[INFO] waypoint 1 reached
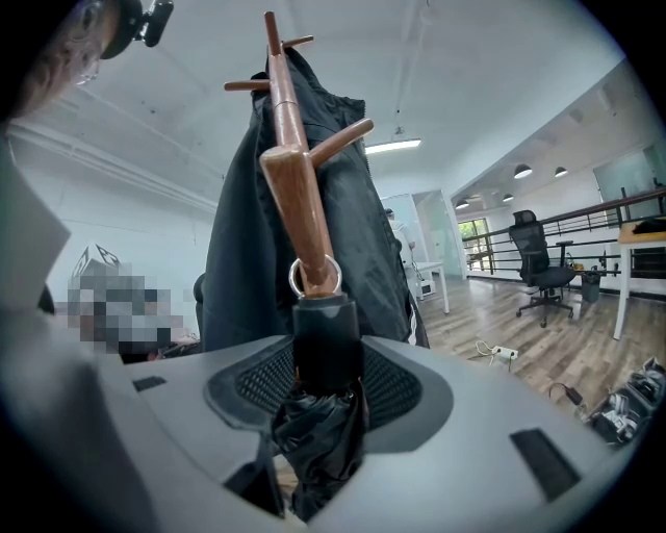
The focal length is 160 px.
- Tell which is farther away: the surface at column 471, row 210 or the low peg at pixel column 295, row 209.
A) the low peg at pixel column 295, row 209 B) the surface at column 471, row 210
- B
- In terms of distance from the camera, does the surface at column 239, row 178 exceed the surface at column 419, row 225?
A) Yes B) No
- B
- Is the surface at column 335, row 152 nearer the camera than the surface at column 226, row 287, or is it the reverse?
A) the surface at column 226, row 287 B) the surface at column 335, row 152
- B
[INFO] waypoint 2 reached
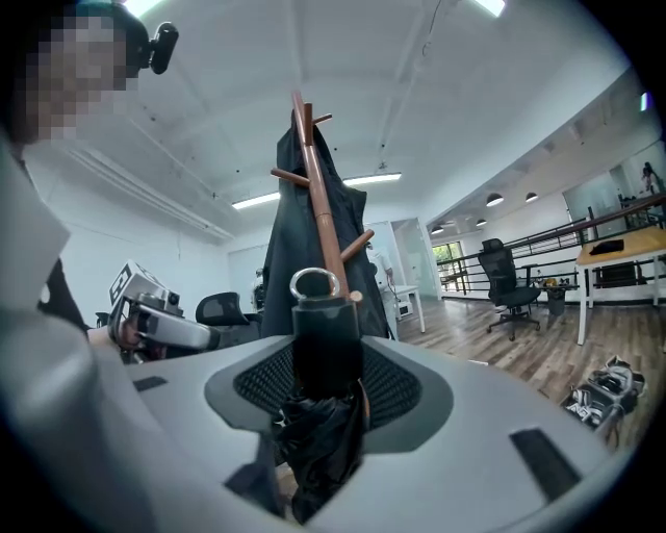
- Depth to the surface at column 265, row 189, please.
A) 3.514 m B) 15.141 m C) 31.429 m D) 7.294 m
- A
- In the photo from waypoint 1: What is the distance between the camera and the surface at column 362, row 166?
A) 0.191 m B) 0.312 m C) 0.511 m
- A
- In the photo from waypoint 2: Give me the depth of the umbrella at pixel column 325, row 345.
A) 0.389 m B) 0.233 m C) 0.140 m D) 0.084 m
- D
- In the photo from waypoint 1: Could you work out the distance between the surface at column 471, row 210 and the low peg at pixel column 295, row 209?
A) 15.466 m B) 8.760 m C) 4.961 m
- C
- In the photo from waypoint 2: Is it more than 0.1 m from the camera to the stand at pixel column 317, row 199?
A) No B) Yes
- B
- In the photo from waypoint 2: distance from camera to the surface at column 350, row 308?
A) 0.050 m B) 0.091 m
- B
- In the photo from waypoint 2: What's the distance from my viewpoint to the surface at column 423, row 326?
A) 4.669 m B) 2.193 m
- B
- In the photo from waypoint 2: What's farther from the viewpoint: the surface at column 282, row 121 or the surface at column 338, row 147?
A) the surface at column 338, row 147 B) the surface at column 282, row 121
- A
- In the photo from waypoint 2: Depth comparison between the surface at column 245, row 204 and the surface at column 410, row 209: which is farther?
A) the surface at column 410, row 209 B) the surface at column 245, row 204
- A
